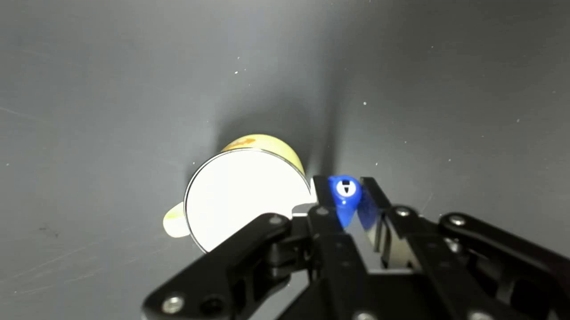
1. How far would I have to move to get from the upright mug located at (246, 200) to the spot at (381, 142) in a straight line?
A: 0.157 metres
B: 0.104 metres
A
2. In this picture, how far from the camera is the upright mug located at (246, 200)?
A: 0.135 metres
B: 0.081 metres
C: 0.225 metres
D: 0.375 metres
C
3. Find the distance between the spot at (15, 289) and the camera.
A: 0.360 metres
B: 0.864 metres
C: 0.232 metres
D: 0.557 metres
A
